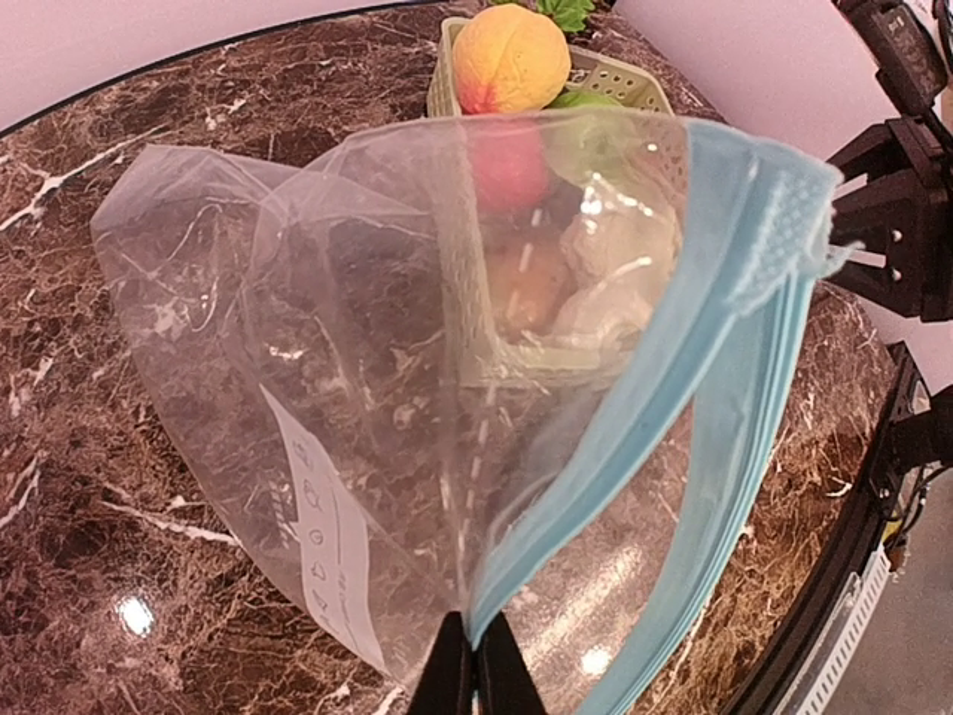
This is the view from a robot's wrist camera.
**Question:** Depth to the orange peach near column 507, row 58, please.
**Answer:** 267 mm

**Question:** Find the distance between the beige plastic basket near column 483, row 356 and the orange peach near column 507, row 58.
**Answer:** 179 mm

